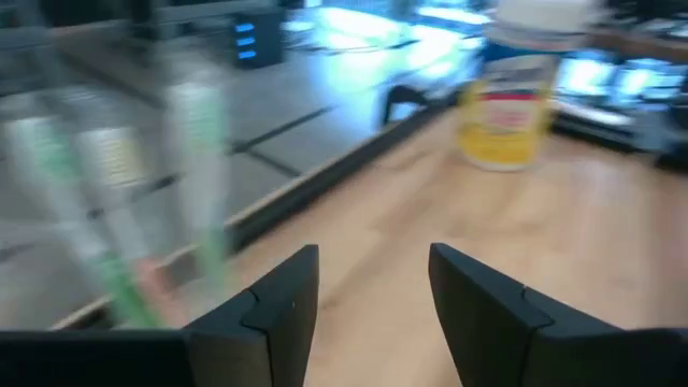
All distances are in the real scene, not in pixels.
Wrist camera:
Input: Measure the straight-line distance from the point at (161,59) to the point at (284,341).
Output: 392.5 cm
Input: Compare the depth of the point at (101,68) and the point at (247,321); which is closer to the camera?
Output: the point at (247,321)
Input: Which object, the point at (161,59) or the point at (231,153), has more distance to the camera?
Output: the point at (161,59)
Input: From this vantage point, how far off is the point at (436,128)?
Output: 57.9 cm
